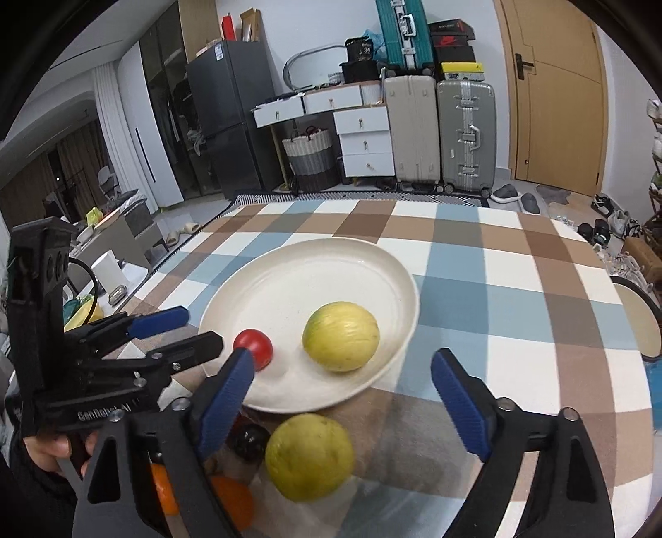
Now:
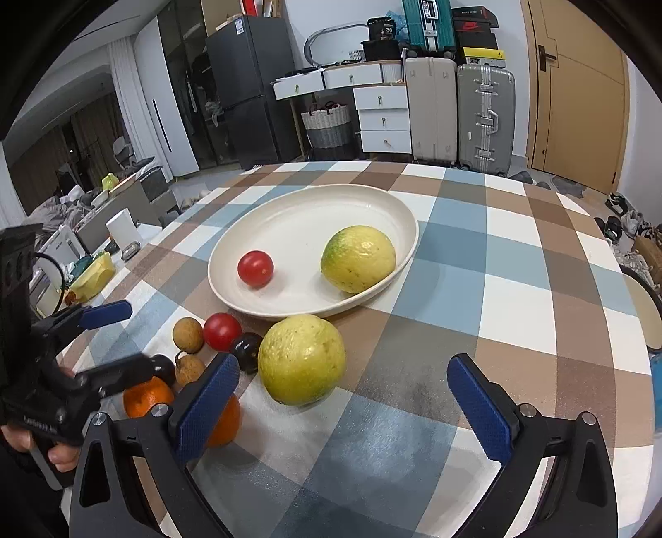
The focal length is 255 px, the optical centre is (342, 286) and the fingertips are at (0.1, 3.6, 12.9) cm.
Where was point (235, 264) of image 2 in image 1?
[228, 340]
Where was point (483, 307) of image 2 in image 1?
[488, 374]
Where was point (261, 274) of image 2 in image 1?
[259, 358]
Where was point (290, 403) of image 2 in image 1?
[302, 502]
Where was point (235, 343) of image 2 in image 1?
[239, 434]
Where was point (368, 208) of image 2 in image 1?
[361, 264]
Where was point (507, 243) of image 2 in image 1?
[509, 294]
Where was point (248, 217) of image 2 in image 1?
[235, 278]
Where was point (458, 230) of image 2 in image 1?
[457, 283]
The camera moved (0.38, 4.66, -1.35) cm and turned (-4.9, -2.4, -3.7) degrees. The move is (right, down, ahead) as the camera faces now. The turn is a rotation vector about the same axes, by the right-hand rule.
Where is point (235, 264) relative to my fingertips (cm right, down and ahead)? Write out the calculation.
Match in image 1: (228, 340)
Lens distortion: too large to triangulate
Estimated depth ~ 26.0 cm
Right of the camera ~ -11.8 cm
Down from the camera ~ -2.3 cm
Offset = (right, down, depth) - fingertips = (-11.8, -2.3, 26.0) - (0.1, 3.6, 12.9) = (-11.9, -5.9, 13.1) cm
Between the fingers? no
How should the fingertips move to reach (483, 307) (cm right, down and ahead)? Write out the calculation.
Match in image 1: (488, 374)
Lens distortion: too large to triangulate
Estimated depth ~ 18.6 cm
Right of the camera ~ 11.5 cm
Down from the camera ~ 1.7 cm
Offset = (right, down, depth) - fingertips = (11.5, 1.7, 18.6) - (0.1, 3.6, 12.9) = (11.4, -1.9, 5.7) cm
Between the fingers? no
